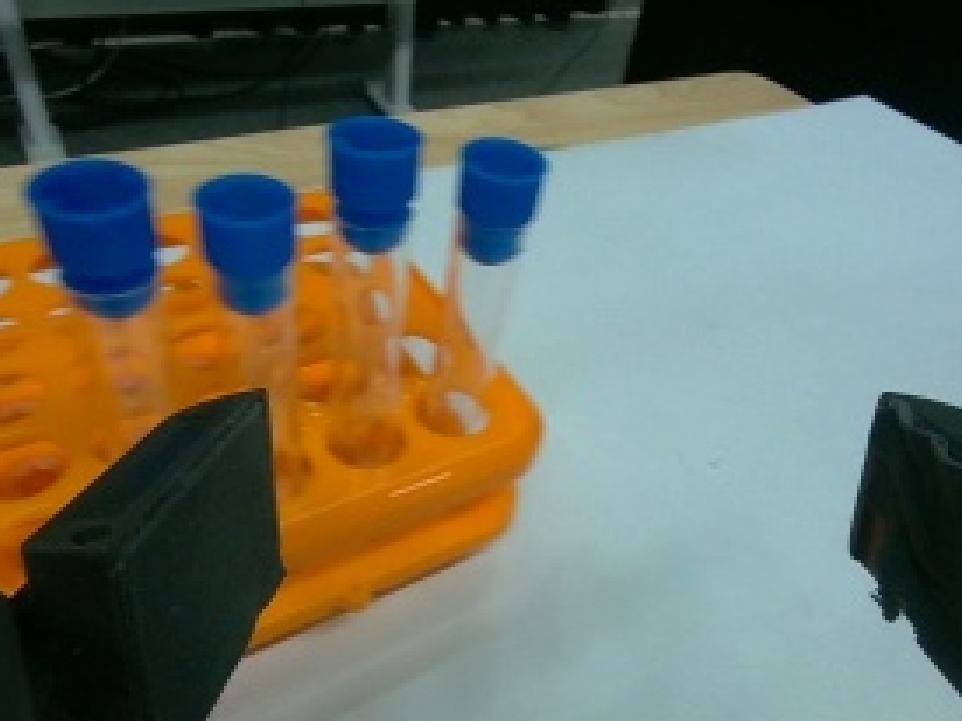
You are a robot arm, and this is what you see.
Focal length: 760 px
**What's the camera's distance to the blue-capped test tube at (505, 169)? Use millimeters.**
Around 136 millimeters.

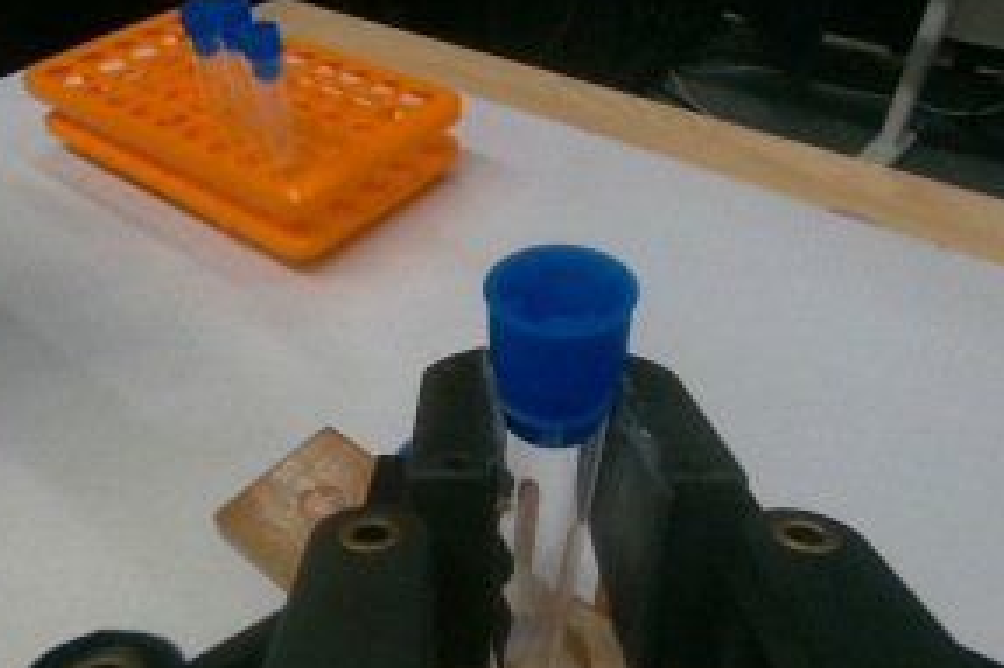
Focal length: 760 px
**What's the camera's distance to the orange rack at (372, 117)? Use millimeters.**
Around 383 millimeters.

